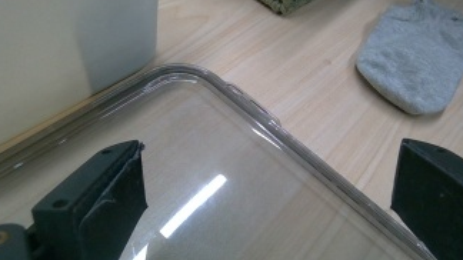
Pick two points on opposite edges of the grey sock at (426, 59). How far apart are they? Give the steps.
Actual size ≈ 7.8 cm
Edges: (376, 22), (459, 83)
Size in pixels = sqrt((459 - 376)^2 + (83 - 22)^2) = 103 px
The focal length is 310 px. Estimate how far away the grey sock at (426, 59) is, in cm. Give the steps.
Distance from the camera = focal length * actual size / size in pixels = 310 * 7.8 / 103 = 23.5 cm
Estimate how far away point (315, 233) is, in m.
0.15
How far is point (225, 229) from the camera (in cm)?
14.3
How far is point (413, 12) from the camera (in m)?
0.28
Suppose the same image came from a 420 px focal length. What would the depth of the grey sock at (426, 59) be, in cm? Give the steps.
Distance from the camera = focal length * actual size / size in pixels = 420 * 7.8 / 103 = 31.8 cm
